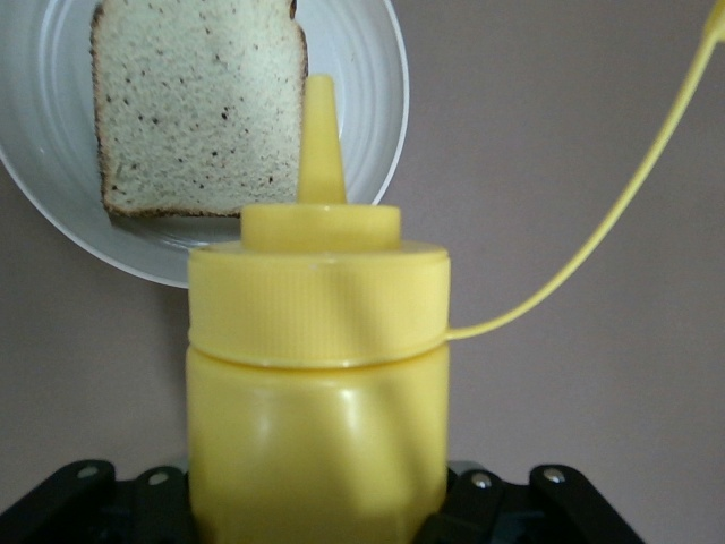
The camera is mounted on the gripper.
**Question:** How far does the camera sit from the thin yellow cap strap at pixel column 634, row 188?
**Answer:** 30.3 cm

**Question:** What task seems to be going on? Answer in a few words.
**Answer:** Squeezing sauce onto food

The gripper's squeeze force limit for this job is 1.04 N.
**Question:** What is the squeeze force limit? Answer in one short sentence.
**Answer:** The squeeze force limit is 1.04 N.

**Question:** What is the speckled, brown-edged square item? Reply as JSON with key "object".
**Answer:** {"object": "slice of bread"}

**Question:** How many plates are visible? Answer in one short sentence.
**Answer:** There is one plate.

